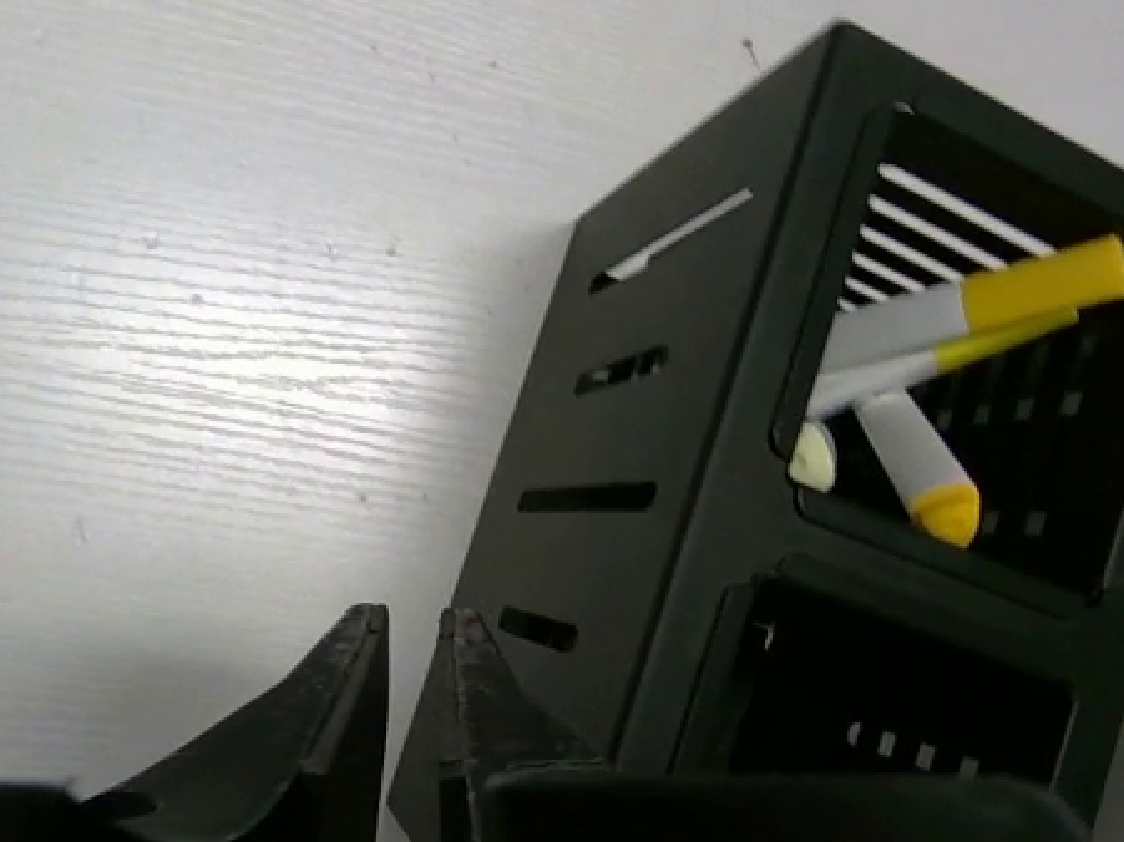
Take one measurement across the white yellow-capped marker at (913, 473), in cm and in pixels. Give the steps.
True size ~ 1.4 cm
Opposite edges: (892, 486), (949, 452)
Size in the image = sqrt((949 - 892)**2 + (486 - 452)**2) = 66 px
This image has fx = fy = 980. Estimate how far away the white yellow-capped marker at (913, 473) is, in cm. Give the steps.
Distance from the camera = focal length * true size / size in the image = 980 * 1.4 / 66 = 20.8 cm
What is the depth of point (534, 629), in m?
0.227
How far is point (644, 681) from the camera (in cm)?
17.3
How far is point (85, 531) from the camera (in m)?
0.270
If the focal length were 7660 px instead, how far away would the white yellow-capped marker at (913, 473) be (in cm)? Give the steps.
Distance from the camera = focal length * true size / size in the image = 7660 * 1.4 / 66 = 162.5 cm
